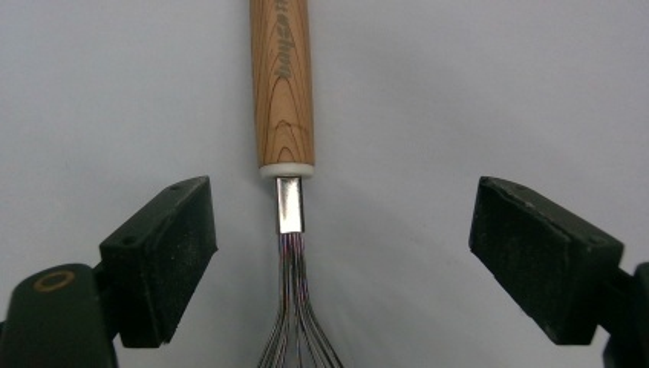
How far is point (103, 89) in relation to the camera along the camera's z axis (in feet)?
0.426

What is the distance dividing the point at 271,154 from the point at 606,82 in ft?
0.571

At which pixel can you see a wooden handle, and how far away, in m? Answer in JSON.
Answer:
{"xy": [280, 83], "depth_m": 0.119}

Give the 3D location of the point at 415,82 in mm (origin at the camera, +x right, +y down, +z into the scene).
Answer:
(42, -46, 151)

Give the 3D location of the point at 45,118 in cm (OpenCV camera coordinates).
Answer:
(-10.6, -2.5, 12.6)

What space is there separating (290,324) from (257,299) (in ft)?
0.053

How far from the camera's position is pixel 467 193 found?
15.0cm

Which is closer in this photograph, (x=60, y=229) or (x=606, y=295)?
(x=606, y=295)

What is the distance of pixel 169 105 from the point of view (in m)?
0.133

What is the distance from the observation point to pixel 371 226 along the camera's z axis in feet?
0.464

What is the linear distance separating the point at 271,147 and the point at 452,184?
0.083 meters

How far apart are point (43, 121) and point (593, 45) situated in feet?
0.825

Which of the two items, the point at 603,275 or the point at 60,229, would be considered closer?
the point at 603,275

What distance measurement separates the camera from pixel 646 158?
16.7 cm

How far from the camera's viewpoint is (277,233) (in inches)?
4.84

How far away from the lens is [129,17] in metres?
0.134

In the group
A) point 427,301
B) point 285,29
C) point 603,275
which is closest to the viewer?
point 603,275

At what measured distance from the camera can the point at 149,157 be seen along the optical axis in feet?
0.427
